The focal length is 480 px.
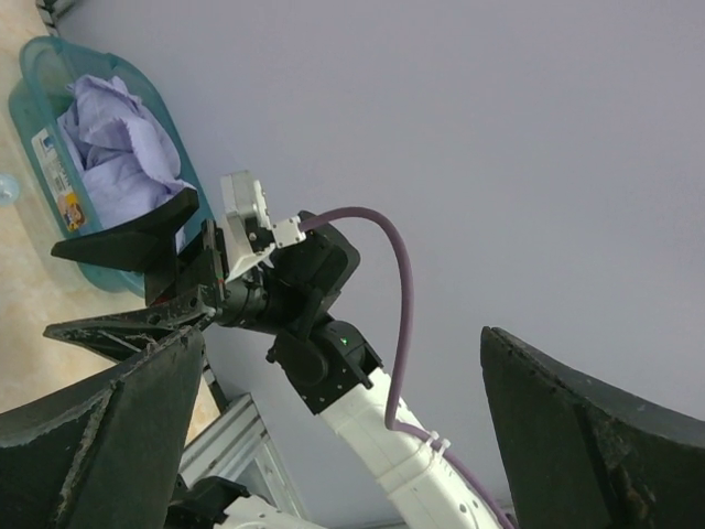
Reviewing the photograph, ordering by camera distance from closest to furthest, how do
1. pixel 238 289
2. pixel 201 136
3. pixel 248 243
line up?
1. pixel 248 243
2. pixel 238 289
3. pixel 201 136

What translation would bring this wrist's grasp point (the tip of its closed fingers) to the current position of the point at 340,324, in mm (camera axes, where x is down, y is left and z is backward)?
(37, 7, -301)

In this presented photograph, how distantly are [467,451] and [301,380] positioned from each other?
0.458 meters

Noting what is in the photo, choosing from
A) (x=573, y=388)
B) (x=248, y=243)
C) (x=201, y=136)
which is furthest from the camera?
(x=201, y=136)

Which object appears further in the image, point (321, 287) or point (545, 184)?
point (545, 184)

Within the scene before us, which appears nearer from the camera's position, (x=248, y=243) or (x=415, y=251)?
(x=248, y=243)

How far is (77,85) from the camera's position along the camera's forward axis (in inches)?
25.80

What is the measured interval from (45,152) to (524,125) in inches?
24.17

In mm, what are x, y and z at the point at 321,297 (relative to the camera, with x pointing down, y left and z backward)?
(29, 28, -418)

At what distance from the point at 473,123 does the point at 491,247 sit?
173mm

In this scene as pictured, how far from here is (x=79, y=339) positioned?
34.1cm

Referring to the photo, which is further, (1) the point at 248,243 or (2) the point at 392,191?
(2) the point at 392,191

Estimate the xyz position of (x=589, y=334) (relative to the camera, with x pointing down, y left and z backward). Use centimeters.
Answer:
(9.7, -32.9, -66.8)

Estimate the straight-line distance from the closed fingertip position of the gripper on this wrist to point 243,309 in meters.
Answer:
0.273

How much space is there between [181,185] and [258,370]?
13.66 inches

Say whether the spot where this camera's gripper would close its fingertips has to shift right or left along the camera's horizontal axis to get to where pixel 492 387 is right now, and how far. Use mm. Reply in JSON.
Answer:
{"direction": "right", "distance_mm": 41}

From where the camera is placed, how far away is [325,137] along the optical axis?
0.714 meters

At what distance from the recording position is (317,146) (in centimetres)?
72.1

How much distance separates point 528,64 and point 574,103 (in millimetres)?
78

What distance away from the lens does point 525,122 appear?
2.097 ft

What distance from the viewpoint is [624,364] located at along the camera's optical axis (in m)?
0.664

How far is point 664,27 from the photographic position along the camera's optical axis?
578 mm

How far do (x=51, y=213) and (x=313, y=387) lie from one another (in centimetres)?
44.0

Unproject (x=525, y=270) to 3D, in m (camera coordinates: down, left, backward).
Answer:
(0.009, -0.243, -0.675)

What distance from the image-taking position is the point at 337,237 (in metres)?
0.425

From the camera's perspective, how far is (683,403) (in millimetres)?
653

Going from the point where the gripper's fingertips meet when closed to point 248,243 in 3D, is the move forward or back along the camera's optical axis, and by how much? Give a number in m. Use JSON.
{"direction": "forward", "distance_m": 0.195}
